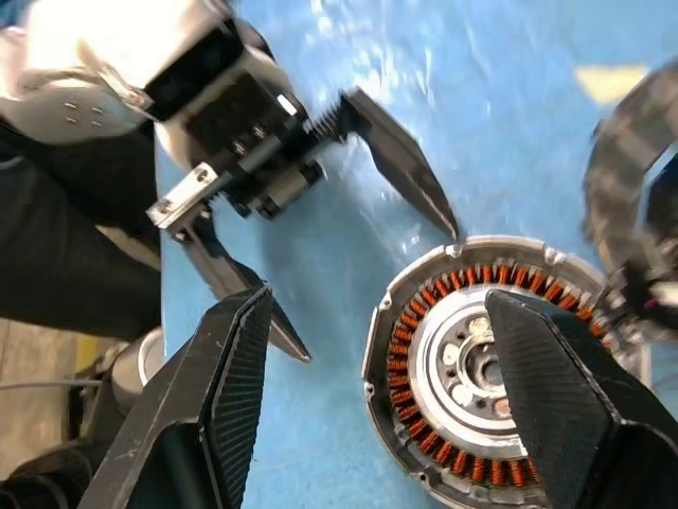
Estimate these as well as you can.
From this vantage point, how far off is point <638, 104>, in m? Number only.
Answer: 0.109
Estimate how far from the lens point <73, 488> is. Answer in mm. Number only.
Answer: 279
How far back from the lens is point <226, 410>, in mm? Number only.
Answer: 67
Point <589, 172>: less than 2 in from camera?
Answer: No.
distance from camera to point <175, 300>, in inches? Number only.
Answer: 10.3
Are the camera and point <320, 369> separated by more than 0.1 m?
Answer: Yes.
